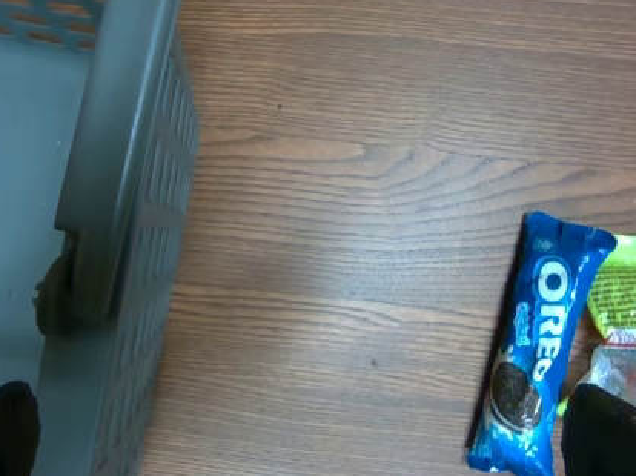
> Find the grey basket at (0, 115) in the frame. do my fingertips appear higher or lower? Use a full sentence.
The fingertips are lower in the frame.
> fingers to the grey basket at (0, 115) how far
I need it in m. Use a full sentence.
The separation between the fingertips and the grey basket measures 0.386 m.
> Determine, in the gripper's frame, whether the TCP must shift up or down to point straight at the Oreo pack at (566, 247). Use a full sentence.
In the tool frame, pointing straight at the Oreo pack at (566, 247) requires the gripper to move down.
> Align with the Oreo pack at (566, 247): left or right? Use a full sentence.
Horizontally, the Oreo pack is offset from the gripper to the right.
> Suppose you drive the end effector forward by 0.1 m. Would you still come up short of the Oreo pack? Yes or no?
Yes
